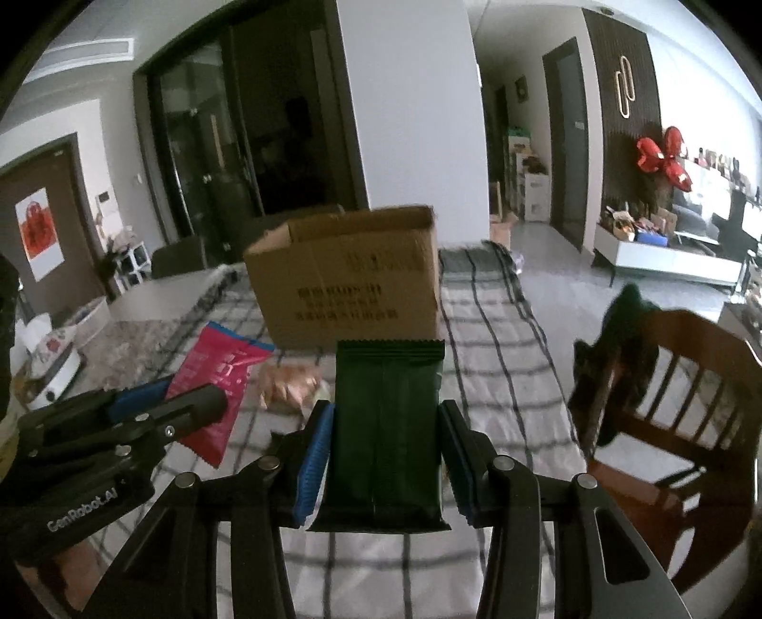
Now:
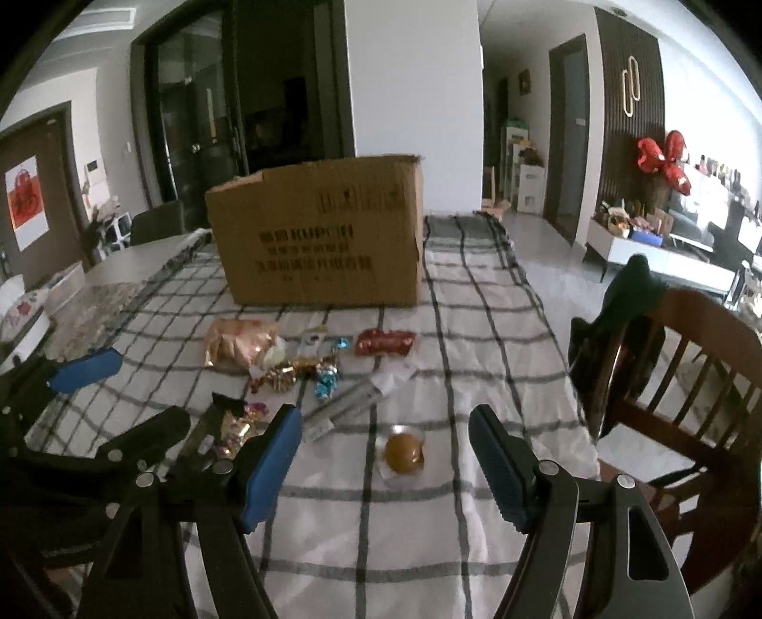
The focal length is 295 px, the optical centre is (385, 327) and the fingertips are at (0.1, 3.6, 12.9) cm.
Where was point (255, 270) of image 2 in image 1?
[294, 320]
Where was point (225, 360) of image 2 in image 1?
[277, 402]
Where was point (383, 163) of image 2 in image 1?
[403, 231]
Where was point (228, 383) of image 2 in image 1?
[283, 422]
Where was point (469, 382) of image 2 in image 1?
[483, 412]
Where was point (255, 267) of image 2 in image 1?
[294, 317]
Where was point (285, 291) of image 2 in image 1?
[321, 337]
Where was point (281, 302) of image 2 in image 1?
[317, 345]
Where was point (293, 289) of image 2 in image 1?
[329, 335]
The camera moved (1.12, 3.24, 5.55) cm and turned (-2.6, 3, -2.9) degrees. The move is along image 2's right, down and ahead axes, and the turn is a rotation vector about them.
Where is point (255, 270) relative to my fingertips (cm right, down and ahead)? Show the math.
In image 1: (294, 320)
Lens distortion: too large to triangulate
Estimated depth ~ 30.5 cm
Right of the camera ~ -14.7 cm
Down from the camera ~ -6.4 cm
From the fingertips = (right, down, depth) - fingertips = (-14.7, -6.4, 30.5) - (0.1, 3.6, 12.9) = (-14.8, -10.0, 17.6) cm
Between the fingers? no
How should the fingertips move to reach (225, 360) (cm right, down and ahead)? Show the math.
In image 1: (277, 402)
Lens distortion: too large to triangulate
Estimated depth ~ 25.1 cm
Right of the camera ~ -15.4 cm
Down from the camera ~ 3.1 cm
From the fingertips = (right, down, depth) - fingertips = (-15.4, 3.1, 25.1) - (0.1, 3.6, 12.9) = (-15.5, -0.5, 12.2) cm
Between the fingers? no
